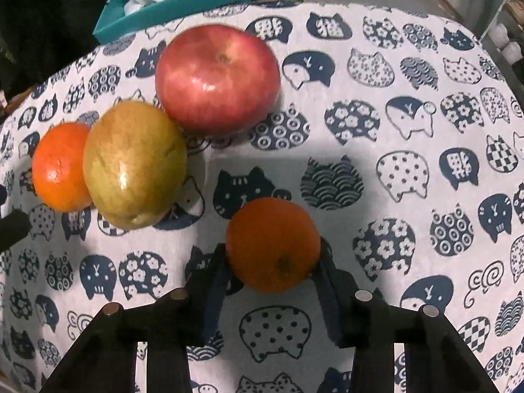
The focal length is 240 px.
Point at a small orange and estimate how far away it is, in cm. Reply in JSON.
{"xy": [272, 240], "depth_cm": 9.4}
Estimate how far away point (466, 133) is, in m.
0.13
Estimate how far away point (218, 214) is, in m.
0.14
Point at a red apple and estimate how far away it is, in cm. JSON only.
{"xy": [218, 76], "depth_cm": 10.0}
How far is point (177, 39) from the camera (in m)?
0.10
